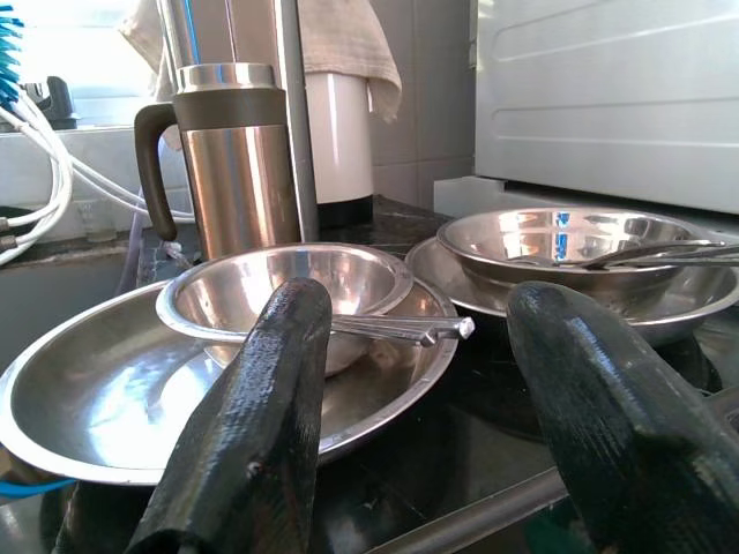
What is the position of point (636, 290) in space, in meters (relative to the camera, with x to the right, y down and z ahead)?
(0.136, 0.011, 0.231)

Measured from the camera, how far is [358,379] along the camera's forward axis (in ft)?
0.72

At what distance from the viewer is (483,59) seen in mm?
554

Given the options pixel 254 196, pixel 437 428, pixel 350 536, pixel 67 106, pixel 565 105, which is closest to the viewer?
pixel 350 536

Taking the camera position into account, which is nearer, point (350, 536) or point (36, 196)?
point (350, 536)

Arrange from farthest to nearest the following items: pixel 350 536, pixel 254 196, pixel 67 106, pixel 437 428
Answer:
1. pixel 67 106
2. pixel 254 196
3. pixel 437 428
4. pixel 350 536

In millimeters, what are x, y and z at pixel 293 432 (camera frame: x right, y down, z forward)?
(-10, 23, 64)

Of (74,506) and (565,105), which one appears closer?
(74,506)

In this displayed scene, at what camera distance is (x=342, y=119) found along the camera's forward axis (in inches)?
20.87

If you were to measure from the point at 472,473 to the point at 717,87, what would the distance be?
0.35 m

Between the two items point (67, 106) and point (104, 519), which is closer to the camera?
point (104, 519)

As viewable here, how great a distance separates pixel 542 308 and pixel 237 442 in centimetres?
5.8

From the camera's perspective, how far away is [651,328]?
220 millimetres

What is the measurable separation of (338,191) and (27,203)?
0.36 metres

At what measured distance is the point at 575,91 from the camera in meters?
0.45

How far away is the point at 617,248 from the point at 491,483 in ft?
0.65

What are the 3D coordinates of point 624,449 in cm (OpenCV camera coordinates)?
(3.4, 2.4, 6.0)

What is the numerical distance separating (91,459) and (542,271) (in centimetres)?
21.4

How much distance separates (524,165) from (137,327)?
43.6 centimetres

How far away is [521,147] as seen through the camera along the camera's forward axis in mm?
527

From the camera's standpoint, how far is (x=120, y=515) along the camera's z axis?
0.16 metres

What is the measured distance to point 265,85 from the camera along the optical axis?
326mm

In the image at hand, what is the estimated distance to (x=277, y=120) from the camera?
0.33 meters
